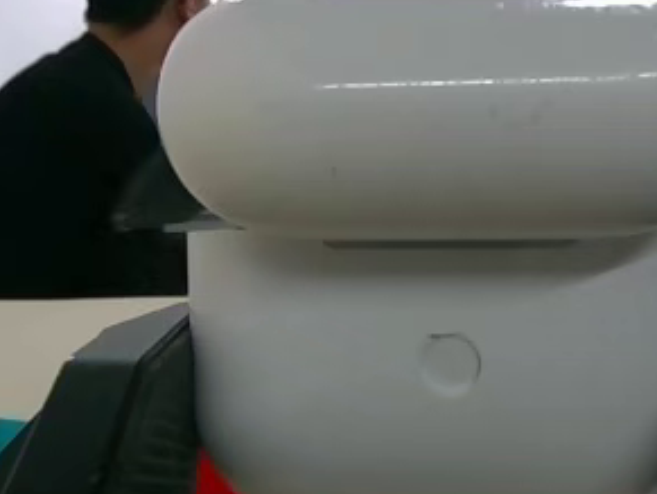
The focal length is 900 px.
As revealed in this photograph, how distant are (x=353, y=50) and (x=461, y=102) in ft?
0.034

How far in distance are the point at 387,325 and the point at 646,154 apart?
0.028 m

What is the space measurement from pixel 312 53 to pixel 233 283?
0.078 ft

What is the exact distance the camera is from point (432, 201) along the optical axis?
3.03 inches

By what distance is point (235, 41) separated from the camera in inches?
3.07

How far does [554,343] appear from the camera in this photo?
3.27 inches

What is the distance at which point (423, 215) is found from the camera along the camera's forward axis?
0.078 metres

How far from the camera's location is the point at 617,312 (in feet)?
0.270

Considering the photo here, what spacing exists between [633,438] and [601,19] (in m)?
0.039

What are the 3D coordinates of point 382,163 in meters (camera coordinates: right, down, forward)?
(0.005, -0.007, 0.076)

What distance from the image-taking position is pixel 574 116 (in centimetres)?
7.3

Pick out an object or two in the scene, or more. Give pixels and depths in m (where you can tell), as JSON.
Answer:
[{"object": "seated person", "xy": [84, 118]}, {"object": "case", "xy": [445, 321], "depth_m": 0.084}]

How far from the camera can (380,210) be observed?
7.8cm

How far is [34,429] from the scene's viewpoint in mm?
71

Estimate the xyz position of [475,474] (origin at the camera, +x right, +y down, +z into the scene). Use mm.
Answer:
(14, 22, 85)
